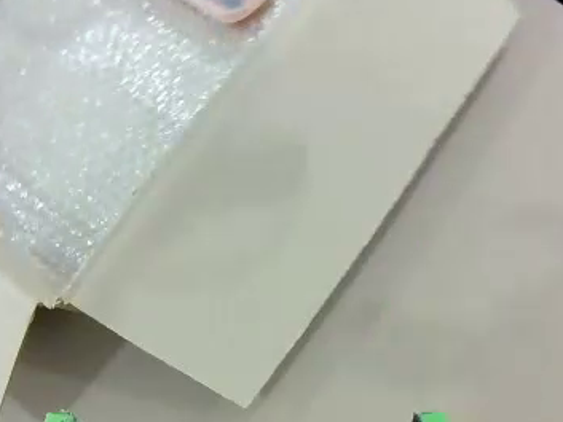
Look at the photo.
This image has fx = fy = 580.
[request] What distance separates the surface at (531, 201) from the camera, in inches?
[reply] About 15 in from the camera.
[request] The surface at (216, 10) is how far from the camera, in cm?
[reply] Its depth is about 38 cm.
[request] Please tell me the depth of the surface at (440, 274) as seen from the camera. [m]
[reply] Close to 0.37 m.
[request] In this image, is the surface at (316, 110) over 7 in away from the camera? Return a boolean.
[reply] True
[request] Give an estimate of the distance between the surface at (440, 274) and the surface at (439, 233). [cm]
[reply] Best guess: 3 cm.
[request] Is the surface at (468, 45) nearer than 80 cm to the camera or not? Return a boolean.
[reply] True
